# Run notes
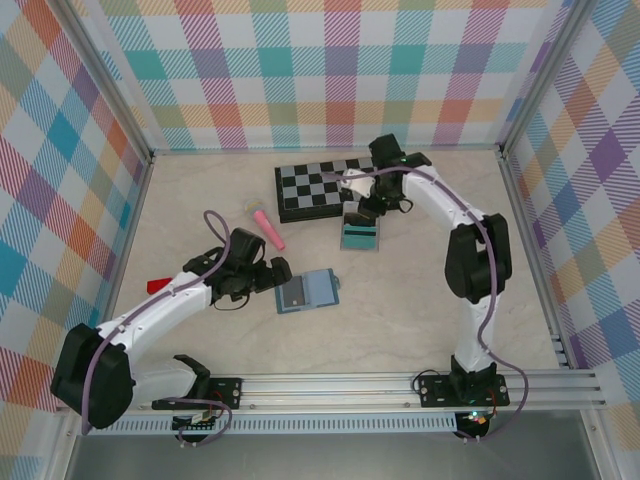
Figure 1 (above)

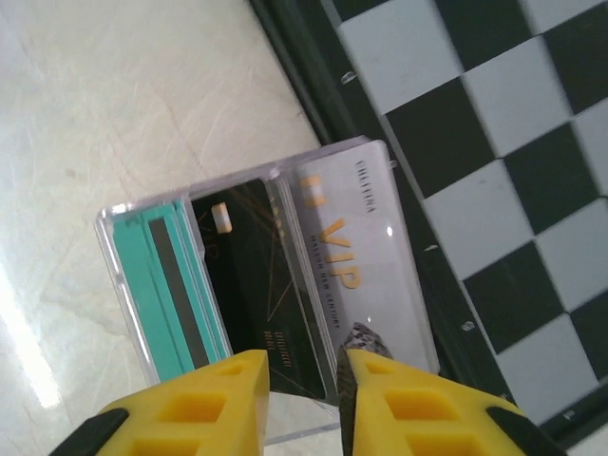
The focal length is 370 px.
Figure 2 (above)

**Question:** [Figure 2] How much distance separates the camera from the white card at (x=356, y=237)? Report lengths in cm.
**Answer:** approx. 13.5 cm

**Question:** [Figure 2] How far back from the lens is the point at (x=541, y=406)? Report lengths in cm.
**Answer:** approx. 17.2 cm

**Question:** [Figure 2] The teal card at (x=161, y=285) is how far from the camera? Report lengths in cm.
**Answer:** approx. 14.5 cm

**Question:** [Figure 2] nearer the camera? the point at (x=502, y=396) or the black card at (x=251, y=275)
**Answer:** the black card at (x=251, y=275)

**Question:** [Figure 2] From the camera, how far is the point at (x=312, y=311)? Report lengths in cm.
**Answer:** approx. 13.5 cm

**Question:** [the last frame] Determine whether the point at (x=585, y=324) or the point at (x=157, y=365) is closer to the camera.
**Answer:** the point at (x=157, y=365)

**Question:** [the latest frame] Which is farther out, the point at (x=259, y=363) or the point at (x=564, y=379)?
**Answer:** the point at (x=564, y=379)

